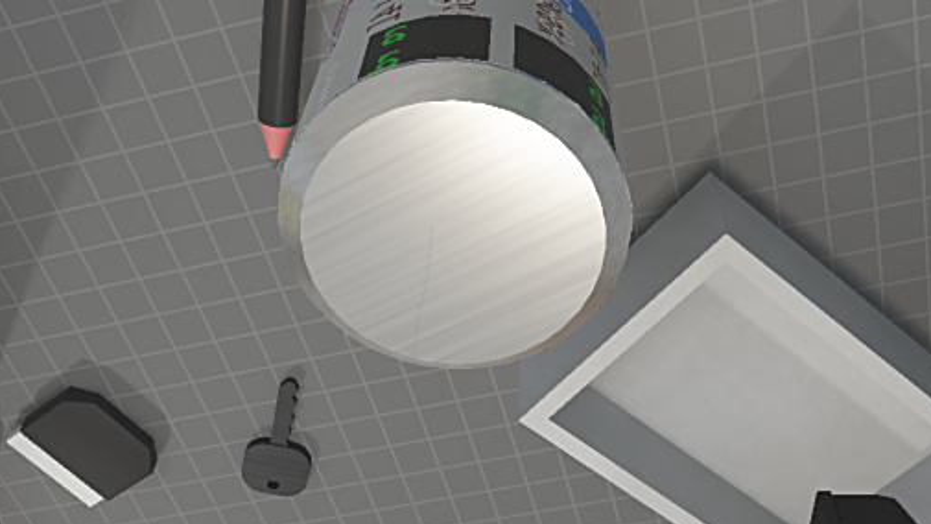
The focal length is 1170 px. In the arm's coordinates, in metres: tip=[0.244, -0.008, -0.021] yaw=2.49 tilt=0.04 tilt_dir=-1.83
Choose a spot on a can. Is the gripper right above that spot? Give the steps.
Can: at (459, 178)
Going straight down, the gripper lands at: (448, 152)
Error right in the image ≈ 0.002 m
Error up in the image ≈ -0.004 m
Image right, in the arm's axes = (cos(yaw), sin(yaw)) = (cos(2.49), sin(2.49)) = (-0.795, 0.606)
Image up, in the arm's axes = (-sin(yaw), cos(yaw)) = (-0.606, -0.795)
Move = error right × image right + error up × image up = 0.002 × (-0.795, 0.606) + (-0.004) × (-0.606, -0.795) = (0.001, 0.004) m
Goal = tip + move = (0.244, -0.008) + (0.001, 0.004) = (0.245, -0.004) m
Length of the move = √(0.001² + 0.004²) = 0.004 m
Lined up (within 0.02 m)? 0.004 < 0.02, so yes
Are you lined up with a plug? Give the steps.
Plug: at (85, 445)
Going straight down, the gripper lands at: (448, 152)
Error right in the image ≈ -0.126 m
Error up in the image ≈ -0.164 m
Image right, in the arm's axes = (cos(yaw), sin(yaw)) = (cos(2.49), sin(2.49)) = (-0.795, 0.606)
Image up, in the arm's axes = (-sin(yaw), cos(yaw)) = (-0.606, -0.795)
Move = error right × image right + error up × image up = -0.126 × (-0.795, 0.606) + (-0.164) × (-0.606, -0.795) = (0.200, 0.054) m
Goal = tip + move = (0.244, -0.008) + (0.200, 0.054) = (0.444, 0.046) m
Length of the move = √(0.200² + 0.054²) = 0.207 m
Lined up (within 0.02 m)? 0.207 ≥ 0.02, so no
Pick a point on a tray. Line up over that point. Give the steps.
Tray: at (764, 397)
Going straight down, the gripper lands at: (448, 152)
Error right in the image ≈ 0.083 m
Error up in the image ≈ -0.148 m
Image right, in the arm's axes = (cos(yaw), sin(yaw)) = (cos(2.49), sin(2.49)) = (-0.795, 0.606)
Image up, in the arm's axes = (-sin(yaw), cos(yaw)) = (-0.606, -0.795)
Move = error right × image right + error up × image up = 0.083 × (-0.795, 0.606) + (-0.148) × (-0.606, -0.795) = (0.024, 0.168) m
Goal = tip + move = (0.244, -0.008) + (0.024, 0.168) = (0.268, 0.160) m
Length of the move = √(0.024² + 0.168²) = 0.170 m
Lined up to begin with (within 0.02 m)? 0.170 ≥ 0.02, so no
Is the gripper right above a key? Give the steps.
Key: at (279, 452)
Going straight down, the gripper lands at: (448, 152)
Error right in the image ≈ -0.067 m
Error up in the image ≈ -0.171 m
Image right, in the arm's axes = (cos(yaw), sin(yaw)) = (cos(2.49), sin(2.49)) = (-0.795, 0.606)
Image up, in the arm's axes = (-sin(yaw), cos(yaw)) = (-0.606, -0.795)
Move = error right × image right + error up × image up = -0.067 × (-0.795, 0.606) + (-0.171) × (-0.606, -0.795) = (0.157, 0.095) m
Goal = tip + move = (0.244, -0.008) + (0.157, 0.095) = (0.401, 0.087) m
Length of the move = √(0.157² + 0.095²) = 0.184 m
Lined up (within 0.02 m)? 0.184 ≥ 0.02, so no
